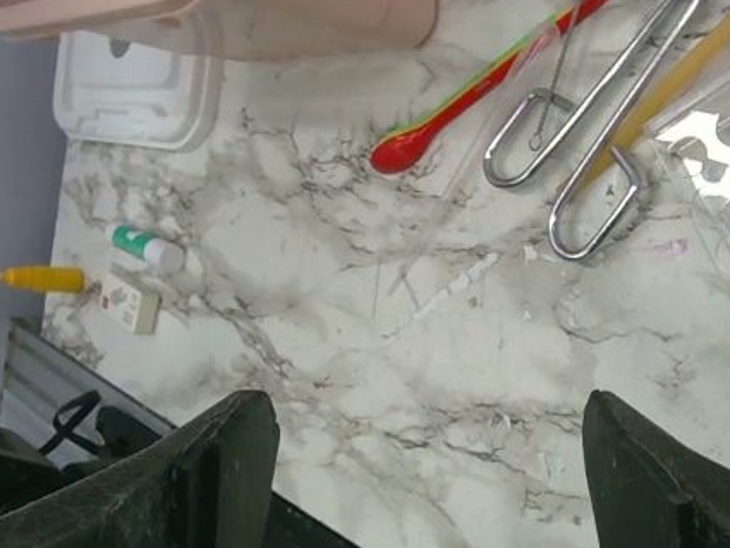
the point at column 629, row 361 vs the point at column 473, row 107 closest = point at column 629, row 361
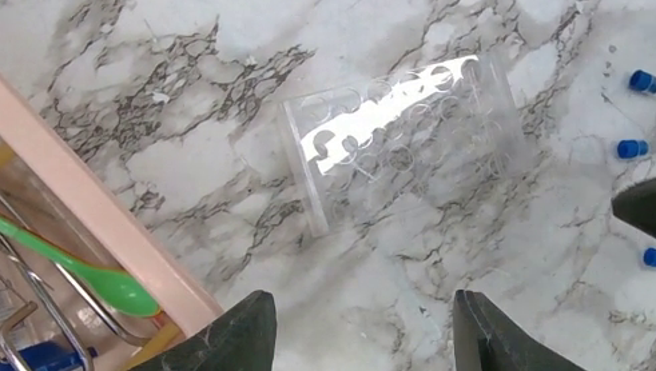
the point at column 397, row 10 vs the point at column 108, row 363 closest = point at column 108, row 363
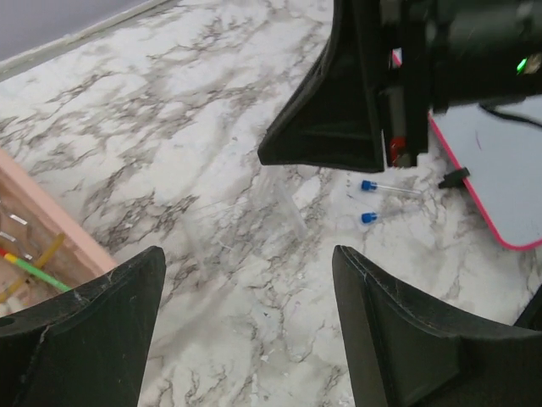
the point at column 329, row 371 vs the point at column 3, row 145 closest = point at column 329, row 371
